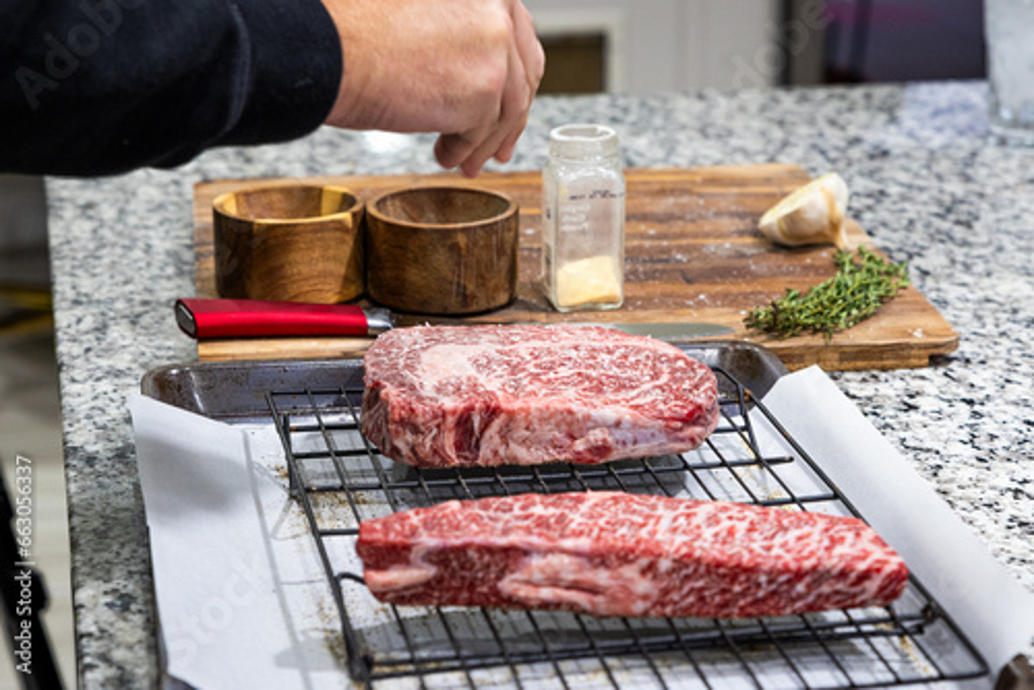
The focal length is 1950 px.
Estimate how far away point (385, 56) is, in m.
0.93
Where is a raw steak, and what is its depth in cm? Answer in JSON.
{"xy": [629, 558], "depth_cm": 84.6}
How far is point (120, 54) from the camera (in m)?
0.84
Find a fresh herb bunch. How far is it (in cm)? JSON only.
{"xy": [834, 298], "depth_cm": 113.1}
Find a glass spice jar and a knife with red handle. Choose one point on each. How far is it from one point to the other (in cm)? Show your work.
Glass spice jar: at (584, 220), depth ~ 115.5 cm
Knife with red handle: at (276, 319), depth ~ 110.4 cm
Offset in the image plane ~ 18.6 cm
Depth offset = 115.5 - 110.4 = 5.1 cm
Distance = sqrt(offset in the image plane**2 + depth offset**2) = sqrt(18.6**2 + 5.1**2) = 19.3 cm
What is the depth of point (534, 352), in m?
1.00
